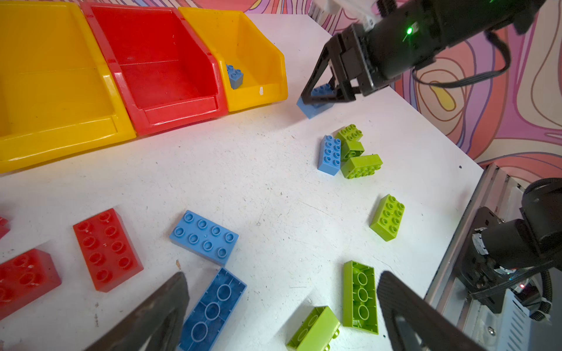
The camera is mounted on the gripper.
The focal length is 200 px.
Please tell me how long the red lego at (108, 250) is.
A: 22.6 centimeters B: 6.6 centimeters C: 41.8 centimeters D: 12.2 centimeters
B
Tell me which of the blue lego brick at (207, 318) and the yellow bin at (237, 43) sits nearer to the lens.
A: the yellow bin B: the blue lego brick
B
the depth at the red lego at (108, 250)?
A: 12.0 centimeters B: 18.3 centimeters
B
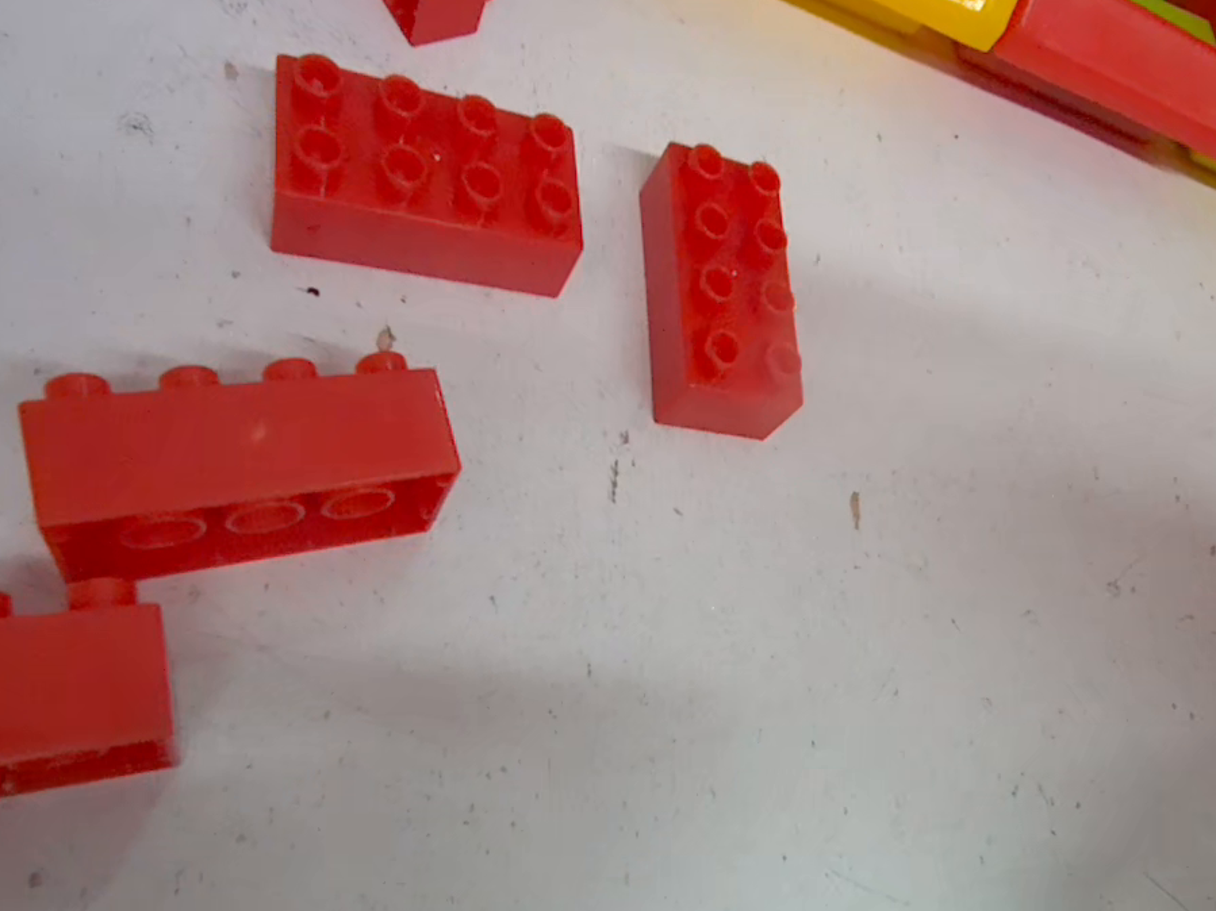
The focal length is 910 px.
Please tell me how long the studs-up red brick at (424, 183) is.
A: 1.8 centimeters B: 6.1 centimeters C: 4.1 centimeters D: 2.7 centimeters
B
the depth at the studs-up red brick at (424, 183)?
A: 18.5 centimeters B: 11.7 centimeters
A
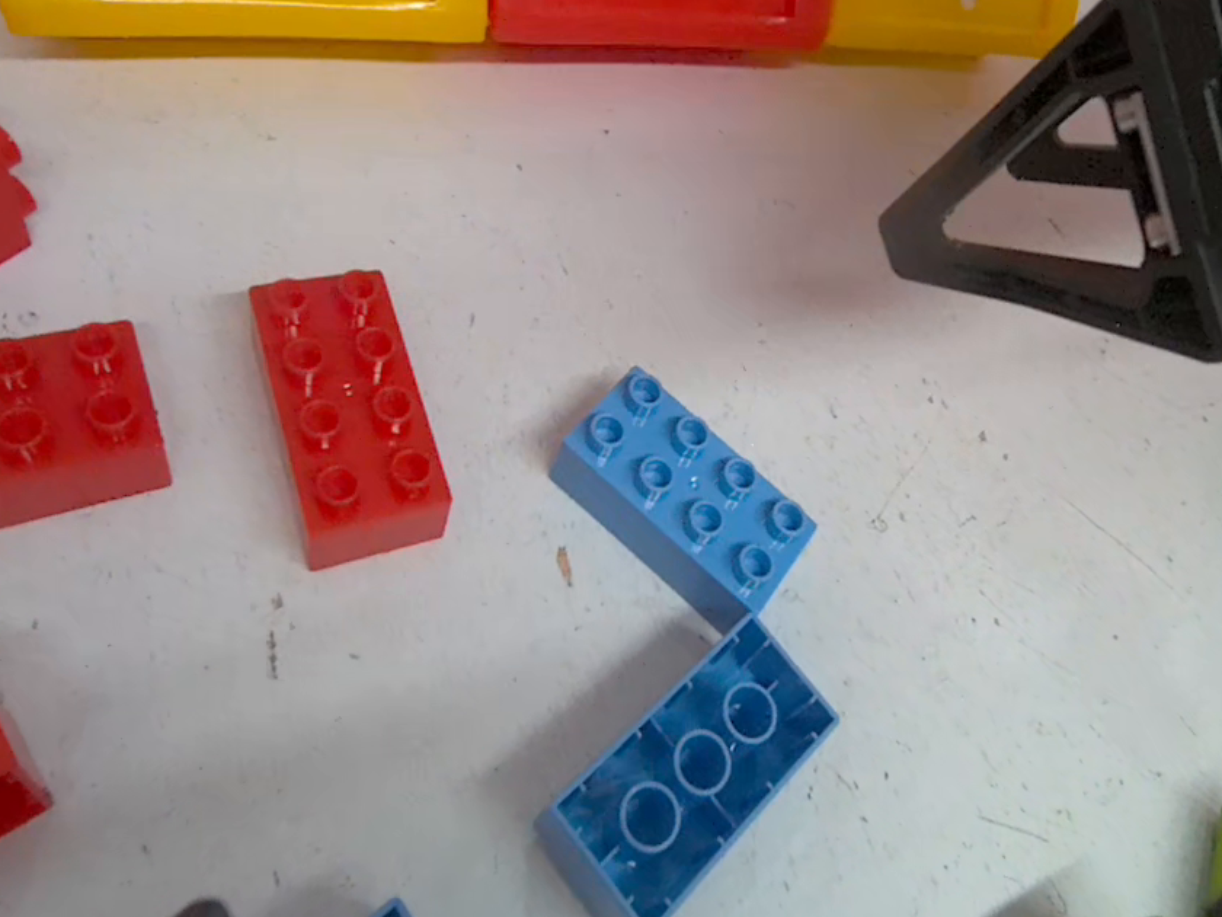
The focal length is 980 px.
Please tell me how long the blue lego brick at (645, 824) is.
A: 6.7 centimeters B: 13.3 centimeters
A
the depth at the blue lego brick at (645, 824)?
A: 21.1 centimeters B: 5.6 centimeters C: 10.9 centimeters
A
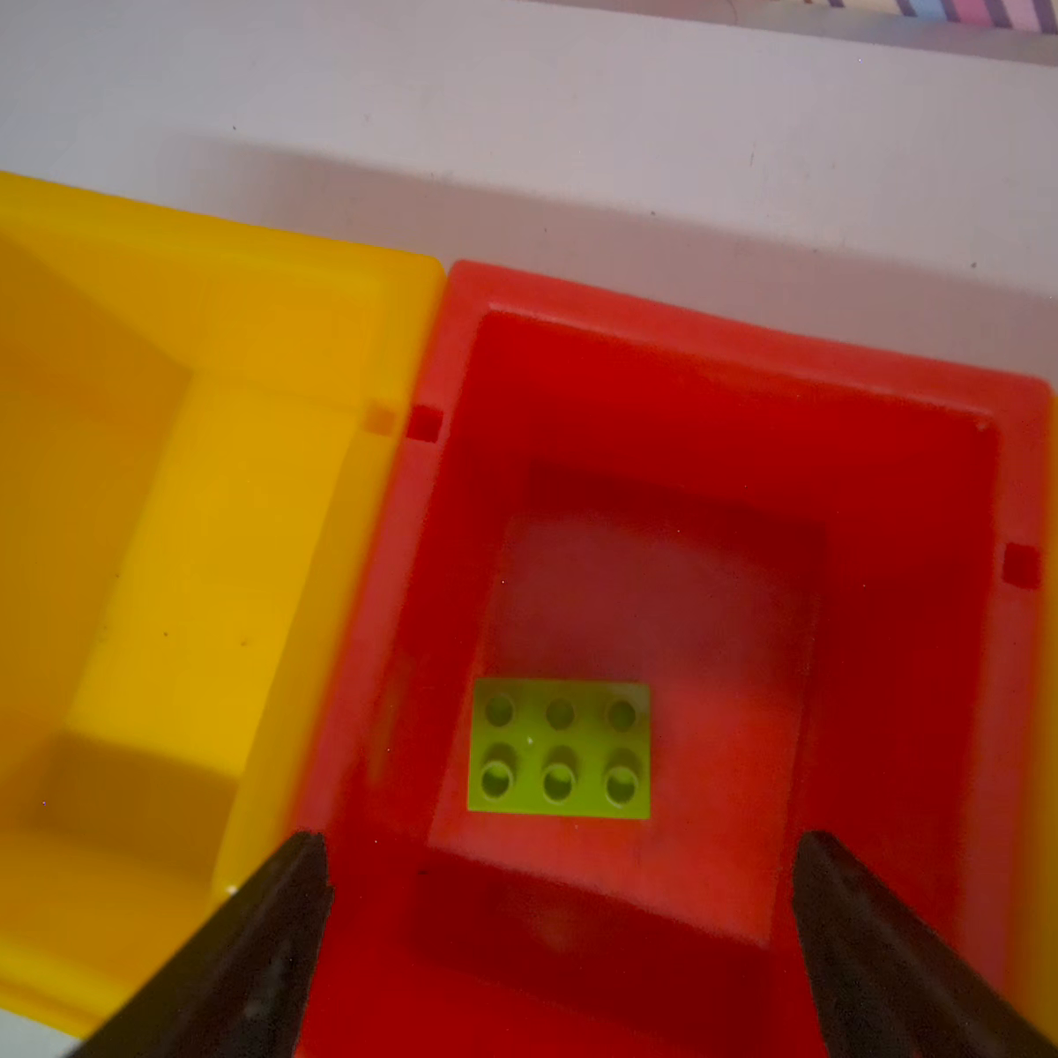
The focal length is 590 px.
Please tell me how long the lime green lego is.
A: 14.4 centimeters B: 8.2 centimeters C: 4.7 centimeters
C
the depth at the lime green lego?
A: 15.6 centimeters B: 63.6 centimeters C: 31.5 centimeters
A
